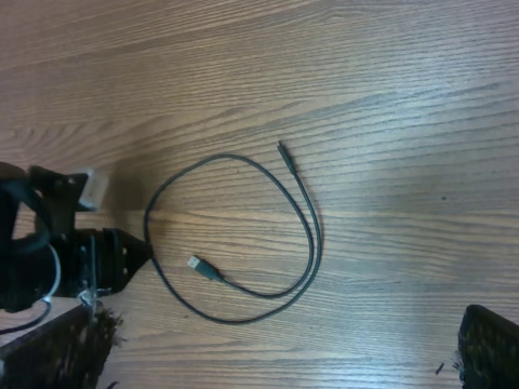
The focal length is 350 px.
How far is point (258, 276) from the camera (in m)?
0.415
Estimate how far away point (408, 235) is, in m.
0.357
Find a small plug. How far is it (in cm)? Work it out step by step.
Location: (201, 265)
Edge pixels: (189, 259), (222, 279)
Apparent size = √((222 - 189)² + (279 - 259)²) = 39 px
Physical size ≈ 4.9 cm
Depth = focal length · physical size / apparent size = 350 · 4.9 / 39 = 44.0 cm
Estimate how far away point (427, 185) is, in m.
0.347
